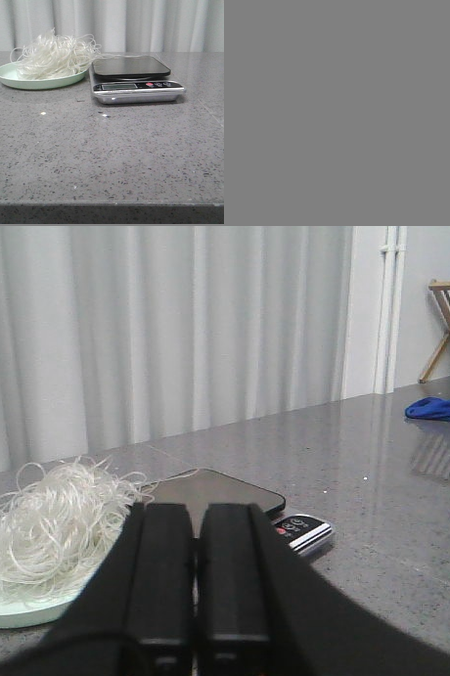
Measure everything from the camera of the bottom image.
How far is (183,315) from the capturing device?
860 millimetres

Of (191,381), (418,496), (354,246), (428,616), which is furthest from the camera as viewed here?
(354,246)

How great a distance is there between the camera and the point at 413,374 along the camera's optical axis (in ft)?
4.520

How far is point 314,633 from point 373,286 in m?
1.243

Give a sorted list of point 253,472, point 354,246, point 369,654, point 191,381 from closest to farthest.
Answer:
1. point 369,654
2. point 253,472
3. point 191,381
4. point 354,246

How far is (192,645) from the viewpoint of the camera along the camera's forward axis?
0.075m

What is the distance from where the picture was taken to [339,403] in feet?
3.798

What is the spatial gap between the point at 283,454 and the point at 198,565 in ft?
2.277

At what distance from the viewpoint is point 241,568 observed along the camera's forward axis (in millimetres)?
94

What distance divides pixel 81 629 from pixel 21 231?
72.8 cm

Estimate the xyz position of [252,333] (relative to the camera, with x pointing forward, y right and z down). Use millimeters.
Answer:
(967, 57, -239)

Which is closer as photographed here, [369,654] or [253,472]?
[369,654]

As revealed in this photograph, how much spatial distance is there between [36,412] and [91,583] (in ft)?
2.372

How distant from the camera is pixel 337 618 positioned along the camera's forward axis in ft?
0.239

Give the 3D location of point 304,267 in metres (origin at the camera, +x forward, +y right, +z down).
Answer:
(1.012, 0.168, -0.388)

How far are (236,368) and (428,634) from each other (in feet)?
2.262

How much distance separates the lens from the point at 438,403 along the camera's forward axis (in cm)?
102.8

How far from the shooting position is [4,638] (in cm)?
36.2

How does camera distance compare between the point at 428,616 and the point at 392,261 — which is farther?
the point at 392,261

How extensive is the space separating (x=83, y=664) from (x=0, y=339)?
0.724 metres

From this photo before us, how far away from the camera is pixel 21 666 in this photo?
62 mm

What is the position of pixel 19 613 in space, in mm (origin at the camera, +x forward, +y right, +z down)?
(357, -153, 120)

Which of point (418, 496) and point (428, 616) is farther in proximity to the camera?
point (418, 496)
